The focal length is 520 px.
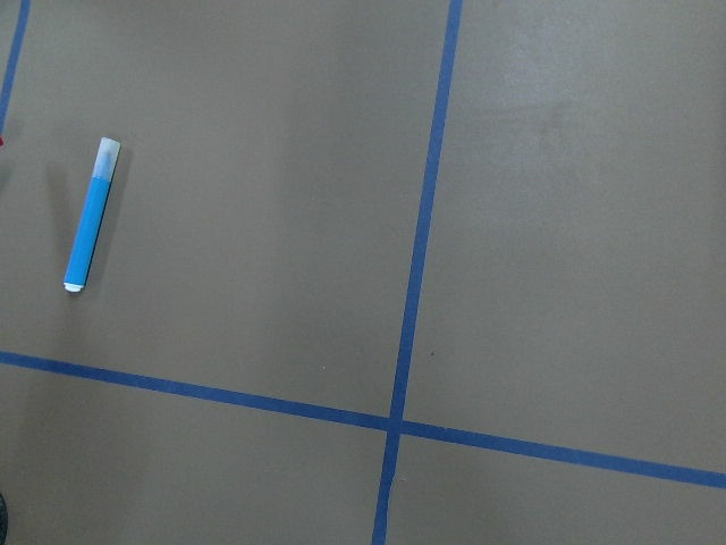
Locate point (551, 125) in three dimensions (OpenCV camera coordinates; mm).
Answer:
(146, -113, 406)

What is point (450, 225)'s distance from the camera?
0.408m

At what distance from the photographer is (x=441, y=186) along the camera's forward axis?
0.413 meters

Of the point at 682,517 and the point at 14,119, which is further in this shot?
the point at 14,119

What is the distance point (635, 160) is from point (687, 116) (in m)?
0.051

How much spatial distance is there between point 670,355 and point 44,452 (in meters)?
0.497

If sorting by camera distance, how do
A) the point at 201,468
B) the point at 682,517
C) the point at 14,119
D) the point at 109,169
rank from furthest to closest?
the point at 14,119
the point at 109,169
the point at 201,468
the point at 682,517

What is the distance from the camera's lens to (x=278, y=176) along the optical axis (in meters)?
0.434

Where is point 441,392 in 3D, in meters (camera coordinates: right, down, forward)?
(0.059, 0.091, 0.394)

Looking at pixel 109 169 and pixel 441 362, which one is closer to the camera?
pixel 441 362

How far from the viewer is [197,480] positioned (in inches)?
16.25

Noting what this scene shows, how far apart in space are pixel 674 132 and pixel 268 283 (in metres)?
0.332

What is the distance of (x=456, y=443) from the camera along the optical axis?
0.388 m

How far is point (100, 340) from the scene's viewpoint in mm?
440

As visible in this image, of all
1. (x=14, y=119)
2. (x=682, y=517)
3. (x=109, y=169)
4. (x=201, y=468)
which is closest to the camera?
(x=682, y=517)

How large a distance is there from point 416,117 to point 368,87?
1.92 inches

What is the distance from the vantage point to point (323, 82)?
0.439 metres

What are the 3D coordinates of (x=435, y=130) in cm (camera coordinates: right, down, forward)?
(5.7, -11.3, 42.0)

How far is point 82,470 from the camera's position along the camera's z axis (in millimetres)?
428

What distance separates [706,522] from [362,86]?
40.9 centimetres

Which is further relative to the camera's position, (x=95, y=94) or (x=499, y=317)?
(x=95, y=94)

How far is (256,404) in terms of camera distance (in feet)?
1.355

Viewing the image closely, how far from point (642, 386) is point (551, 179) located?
0.164m
